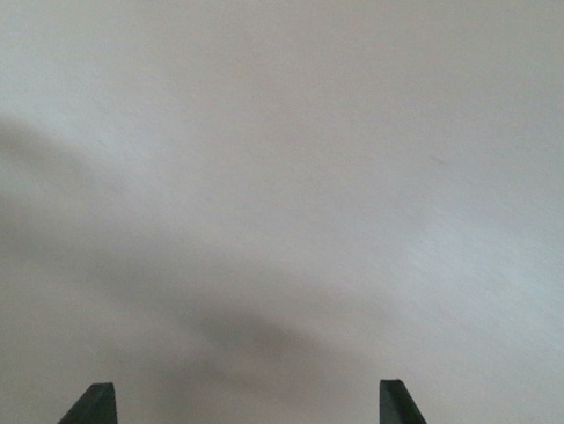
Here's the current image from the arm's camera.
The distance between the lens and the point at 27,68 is 36.3 centimeters.
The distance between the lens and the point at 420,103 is 30.1 centimeters.
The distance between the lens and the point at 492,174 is 28.6 centimeters.
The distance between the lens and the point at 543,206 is 27.7 centimeters.
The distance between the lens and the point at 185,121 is 33.1 centimeters.
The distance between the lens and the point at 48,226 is 33.9 centimeters.
